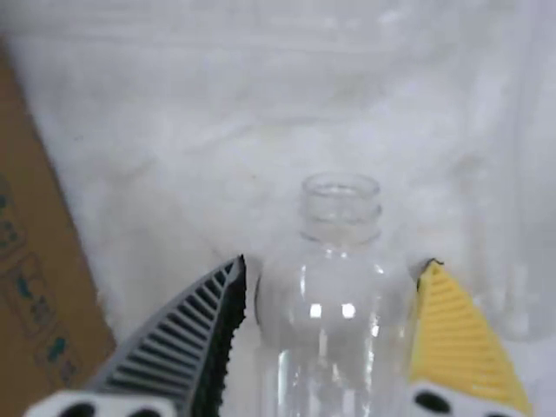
Depth of point (453,80) from the viewer?
=> Approximately 0.111 m.
Depth of point (445,285) from the viewer?
=> Approximately 0.112 m.
Depth of point (339,38) from the viewer?
=> Approximately 0.109 m.
Depth of point (534,268) from the viewer?
=> Approximately 0.126 m.
